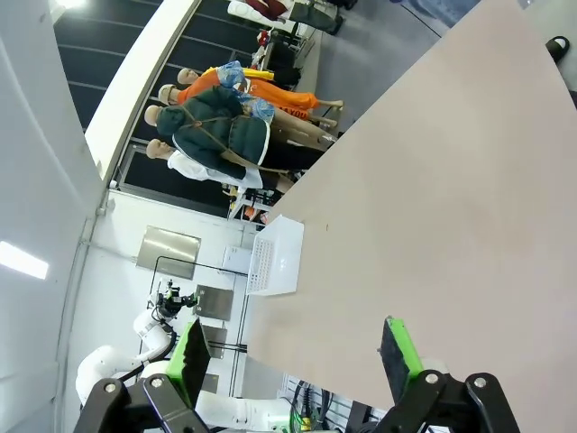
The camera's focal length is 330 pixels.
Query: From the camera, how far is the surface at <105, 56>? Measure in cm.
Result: Roughly 392.9 centimeters
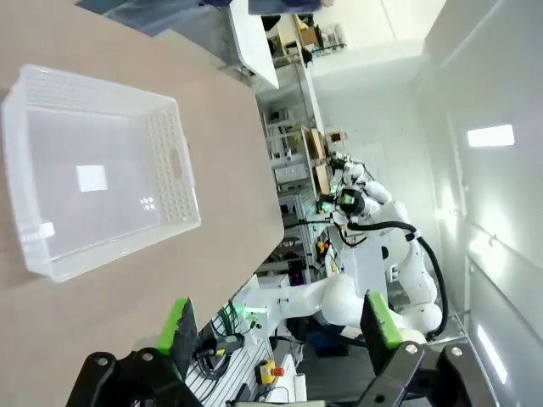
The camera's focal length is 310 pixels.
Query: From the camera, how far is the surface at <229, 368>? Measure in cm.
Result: Roughly 85.6 centimeters
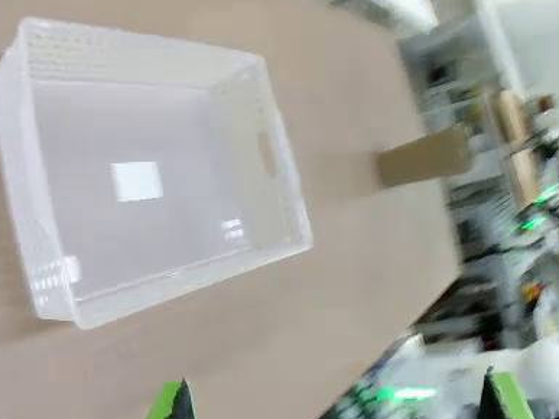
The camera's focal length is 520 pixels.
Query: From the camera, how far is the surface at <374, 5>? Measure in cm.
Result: Roughly 130.7 centimeters
